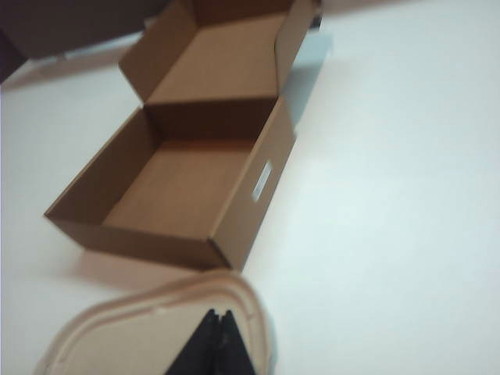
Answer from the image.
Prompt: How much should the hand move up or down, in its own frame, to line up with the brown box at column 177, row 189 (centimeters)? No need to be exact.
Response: Shift 14 cm down.

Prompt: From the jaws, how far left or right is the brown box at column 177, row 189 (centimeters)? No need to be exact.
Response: 9 cm to the left or so.

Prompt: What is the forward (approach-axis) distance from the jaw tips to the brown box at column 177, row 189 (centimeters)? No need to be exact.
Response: Approximately 29 cm.

